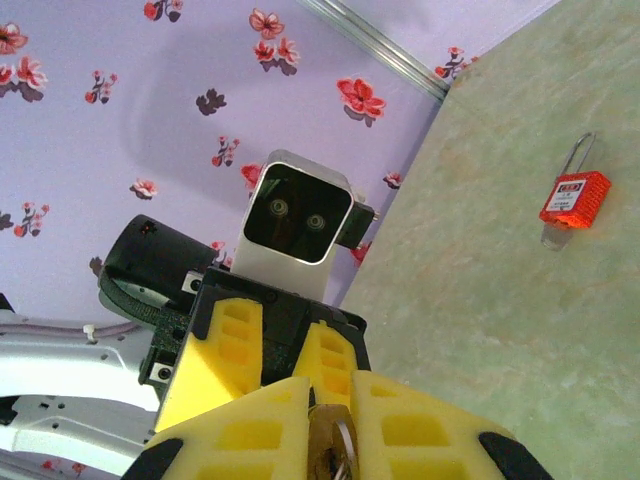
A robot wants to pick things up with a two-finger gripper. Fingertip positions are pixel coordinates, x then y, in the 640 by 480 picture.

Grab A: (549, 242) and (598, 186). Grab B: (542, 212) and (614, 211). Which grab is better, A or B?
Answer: B

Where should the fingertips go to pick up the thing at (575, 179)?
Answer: [[538, 220], [618, 206]]

